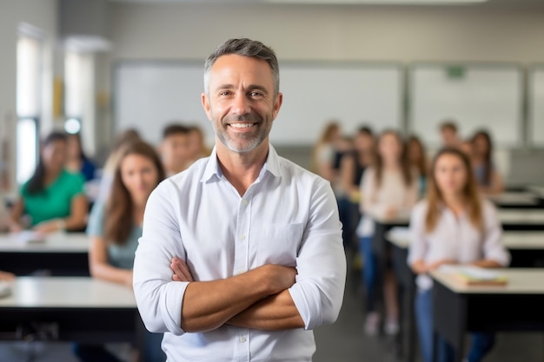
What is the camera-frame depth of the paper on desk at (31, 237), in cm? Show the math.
Edge pixels: (13, 236), (46, 236)
Real span across the line of sight ≈ 21.3 cm
Apparent span = 46 - 13 = 33 px
Focal length ≈ 750 px
Distance from the camera = focal length × real span / apparent span = 750 × 21.3 / 33 = 484.1 cm
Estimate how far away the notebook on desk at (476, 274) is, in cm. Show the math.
Edge pixels: (438, 271), (507, 277)
Real span across the line of sight ≈ 33.9 cm
Apparent span = √((507 - 438)² + (277 - 271)²) = 69 px
Distance from the camera = focal length × real span / apparent span = 750 × 33.9 / 69 = 368.5 cm
